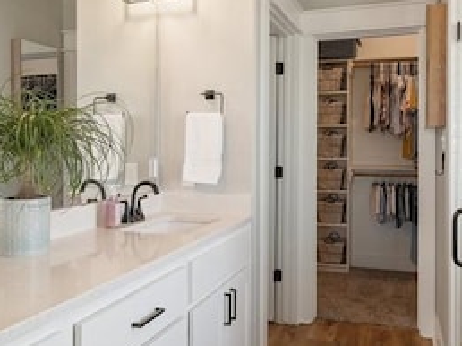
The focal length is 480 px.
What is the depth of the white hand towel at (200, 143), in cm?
251.8
